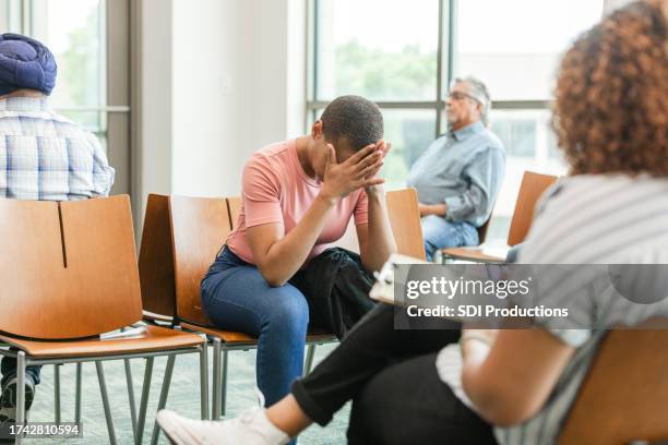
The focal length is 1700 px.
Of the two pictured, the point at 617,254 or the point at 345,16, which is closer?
the point at 617,254

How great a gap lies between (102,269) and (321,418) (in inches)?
70.5

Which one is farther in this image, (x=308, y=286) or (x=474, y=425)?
(x=308, y=286)

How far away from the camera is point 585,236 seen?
7.45 ft

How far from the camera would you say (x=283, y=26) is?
10.2 meters

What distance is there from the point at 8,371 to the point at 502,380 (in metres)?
2.82

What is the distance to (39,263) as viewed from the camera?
15.3 ft

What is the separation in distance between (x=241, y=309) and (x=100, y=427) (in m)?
1.37

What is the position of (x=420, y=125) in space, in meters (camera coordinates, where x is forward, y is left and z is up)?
(9.65, -0.49, 0.55)

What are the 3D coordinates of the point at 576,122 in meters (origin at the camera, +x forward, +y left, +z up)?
(2.38, -0.34, 0.14)

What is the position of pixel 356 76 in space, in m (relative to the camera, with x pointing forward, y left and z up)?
(10.23, -0.13, 0.88)

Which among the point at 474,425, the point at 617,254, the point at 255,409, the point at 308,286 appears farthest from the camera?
the point at 308,286

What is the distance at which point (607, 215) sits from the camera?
228cm

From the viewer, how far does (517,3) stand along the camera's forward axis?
876 cm

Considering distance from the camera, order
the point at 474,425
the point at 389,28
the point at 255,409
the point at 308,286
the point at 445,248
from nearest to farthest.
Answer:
the point at 474,425
the point at 255,409
the point at 308,286
the point at 445,248
the point at 389,28

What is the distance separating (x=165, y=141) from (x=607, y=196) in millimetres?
7610

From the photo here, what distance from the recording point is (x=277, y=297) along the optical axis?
4381mm

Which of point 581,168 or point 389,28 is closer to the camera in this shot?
point 581,168

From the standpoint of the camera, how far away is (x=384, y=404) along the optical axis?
2.92 m

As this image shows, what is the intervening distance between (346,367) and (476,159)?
489 centimetres

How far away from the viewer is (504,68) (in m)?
8.85

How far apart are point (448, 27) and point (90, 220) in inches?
187

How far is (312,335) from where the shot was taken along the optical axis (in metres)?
4.73
